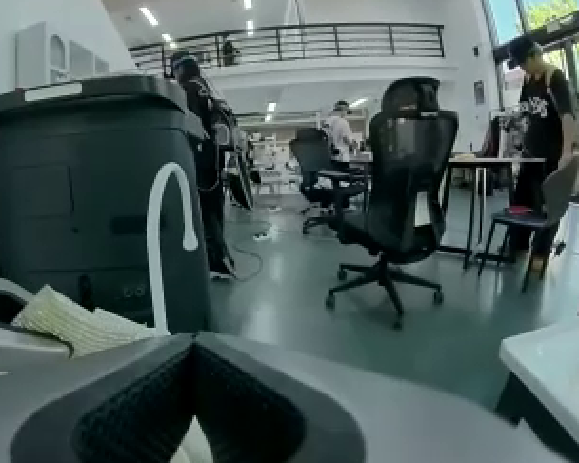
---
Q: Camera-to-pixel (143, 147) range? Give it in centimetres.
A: ~52.9 centimeters
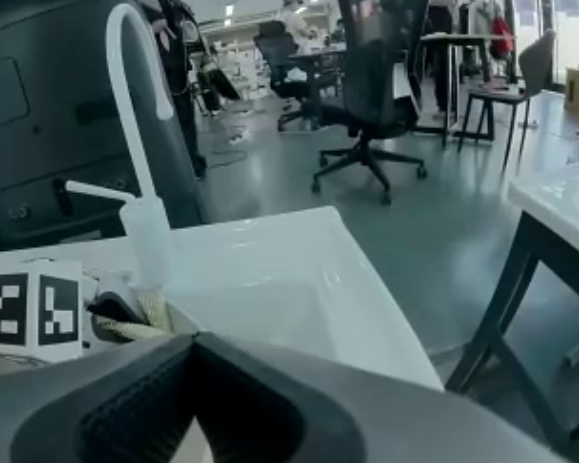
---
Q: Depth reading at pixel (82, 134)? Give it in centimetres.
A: ~42.6 centimeters
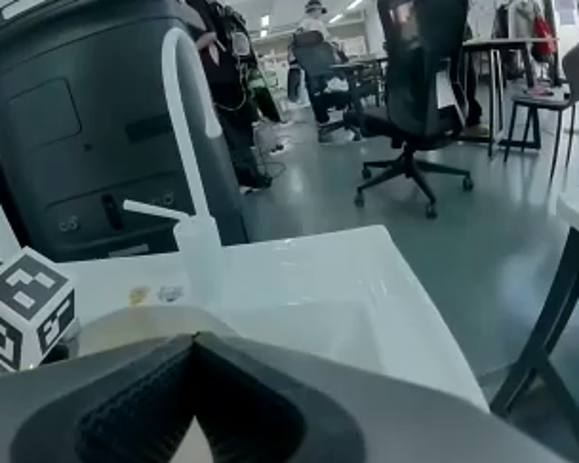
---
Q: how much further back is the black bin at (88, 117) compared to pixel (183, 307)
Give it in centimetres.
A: ~6.0 centimeters
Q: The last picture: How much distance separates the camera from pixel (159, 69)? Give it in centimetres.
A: ~45.4 centimeters
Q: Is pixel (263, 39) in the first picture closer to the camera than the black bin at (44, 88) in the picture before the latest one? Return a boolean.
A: false
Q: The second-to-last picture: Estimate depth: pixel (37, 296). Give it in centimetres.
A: ~14.4 centimeters
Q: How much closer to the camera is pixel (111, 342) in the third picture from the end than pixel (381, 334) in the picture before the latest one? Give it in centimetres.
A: 5.6 centimeters
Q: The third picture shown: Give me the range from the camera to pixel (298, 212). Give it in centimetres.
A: ~169.8 centimeters
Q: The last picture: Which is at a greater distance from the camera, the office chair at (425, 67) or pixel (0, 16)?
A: the office chair at (425, 67)
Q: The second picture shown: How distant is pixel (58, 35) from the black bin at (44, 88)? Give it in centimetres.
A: ~10.5 centimeters
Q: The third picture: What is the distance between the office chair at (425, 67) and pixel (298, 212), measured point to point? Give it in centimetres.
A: ~97.6 centimeters
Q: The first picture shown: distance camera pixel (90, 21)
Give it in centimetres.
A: ~189.5 centimeters
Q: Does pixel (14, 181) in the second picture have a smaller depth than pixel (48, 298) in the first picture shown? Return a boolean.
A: false
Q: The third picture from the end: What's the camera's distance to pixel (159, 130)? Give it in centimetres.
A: ~54.6 centimeters
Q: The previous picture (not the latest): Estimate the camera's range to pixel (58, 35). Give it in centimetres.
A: ~32.4 centimeters
